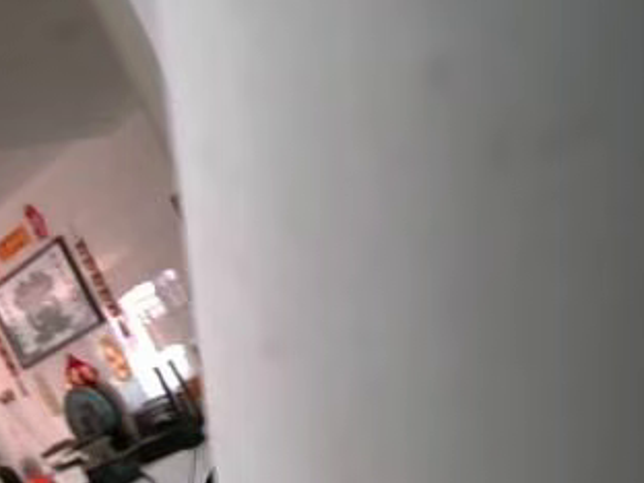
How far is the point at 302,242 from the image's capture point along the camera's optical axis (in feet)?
0.166

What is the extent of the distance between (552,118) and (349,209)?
0.040 ft

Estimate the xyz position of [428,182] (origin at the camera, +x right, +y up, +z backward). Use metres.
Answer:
(0.006, 0.003, -0.046)

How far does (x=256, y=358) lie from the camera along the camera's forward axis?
55 millimetres

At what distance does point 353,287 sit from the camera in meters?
0.049

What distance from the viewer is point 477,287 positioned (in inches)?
1.83

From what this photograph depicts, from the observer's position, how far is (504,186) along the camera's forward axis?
4.5 cm

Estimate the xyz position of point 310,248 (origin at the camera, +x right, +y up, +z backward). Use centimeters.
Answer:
(-0.1, 0.0, -5.0)

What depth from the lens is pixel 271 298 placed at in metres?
0.053

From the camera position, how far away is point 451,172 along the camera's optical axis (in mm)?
46

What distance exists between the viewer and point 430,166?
4.6 centimetres

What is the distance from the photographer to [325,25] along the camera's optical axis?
1.85 inches

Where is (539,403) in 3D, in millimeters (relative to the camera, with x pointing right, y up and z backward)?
(13, -9, -47)

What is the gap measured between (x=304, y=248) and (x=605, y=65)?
0.065 ft
